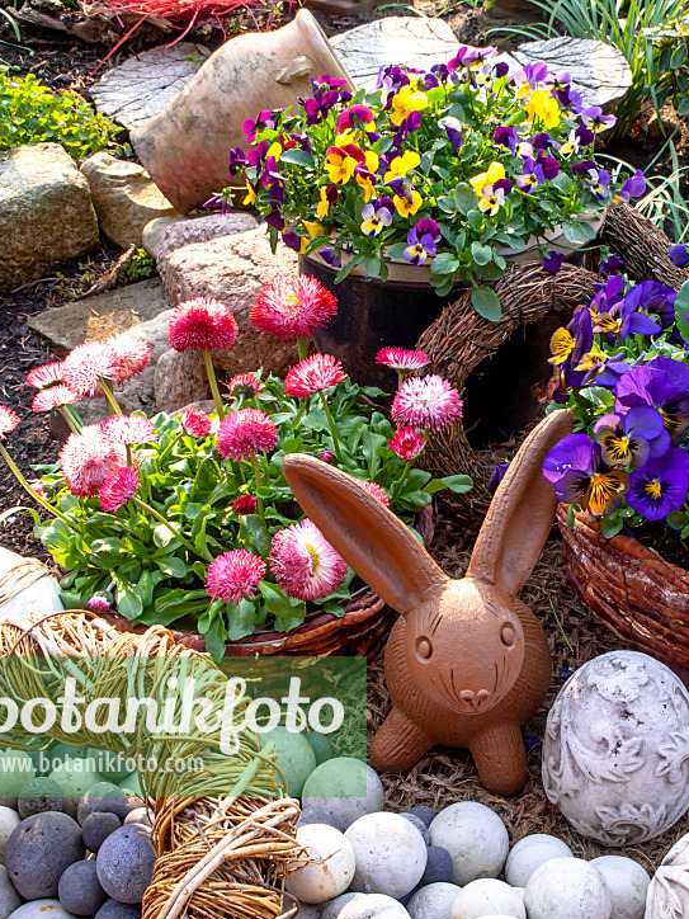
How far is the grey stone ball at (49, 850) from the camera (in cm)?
80.4
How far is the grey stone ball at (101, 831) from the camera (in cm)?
81.5
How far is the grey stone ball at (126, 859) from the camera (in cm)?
78.3
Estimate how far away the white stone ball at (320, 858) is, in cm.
80.9
